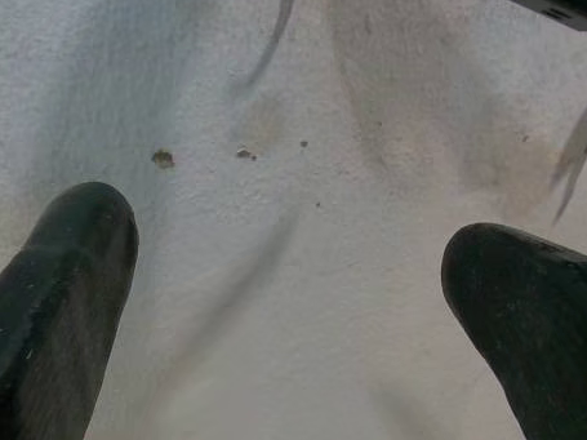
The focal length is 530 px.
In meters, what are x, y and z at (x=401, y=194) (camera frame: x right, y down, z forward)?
(0.054, -0.013, 0.267)

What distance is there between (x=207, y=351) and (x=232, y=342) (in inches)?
0.54

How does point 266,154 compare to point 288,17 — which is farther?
point 266,154

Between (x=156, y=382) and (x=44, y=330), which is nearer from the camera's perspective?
(x=44, y=330)

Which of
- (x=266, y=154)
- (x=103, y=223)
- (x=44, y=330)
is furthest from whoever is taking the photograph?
(x=266, y=154)

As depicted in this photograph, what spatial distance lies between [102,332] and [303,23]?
5.90 inches

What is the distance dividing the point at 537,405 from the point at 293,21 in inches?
6.12

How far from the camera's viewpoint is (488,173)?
0.295 meters

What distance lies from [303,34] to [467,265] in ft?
0.422

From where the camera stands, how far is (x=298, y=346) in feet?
0.935

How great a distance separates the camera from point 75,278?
7.0 centimetres

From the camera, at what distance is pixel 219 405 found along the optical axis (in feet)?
0.904

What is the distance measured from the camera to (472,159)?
0.924ft

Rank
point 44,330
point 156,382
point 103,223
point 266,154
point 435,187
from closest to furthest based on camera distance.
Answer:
1. point 44,330
2. point 103,223
3. point 266,154
4. point 156,382
5. point 435,187

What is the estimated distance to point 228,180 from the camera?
0.213 meters

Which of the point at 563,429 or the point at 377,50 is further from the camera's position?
the point at 377,50

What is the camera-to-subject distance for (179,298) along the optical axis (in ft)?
0.751

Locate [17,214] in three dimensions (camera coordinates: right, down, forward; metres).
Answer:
(-0.095, -0.002, 0.174)

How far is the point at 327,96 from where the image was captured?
0.217 m

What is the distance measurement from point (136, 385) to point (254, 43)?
0.525 feet

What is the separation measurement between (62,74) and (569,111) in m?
0.274

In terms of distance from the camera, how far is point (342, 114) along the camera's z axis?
0.740 ft

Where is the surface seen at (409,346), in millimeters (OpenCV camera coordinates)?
(73, 79, 338)
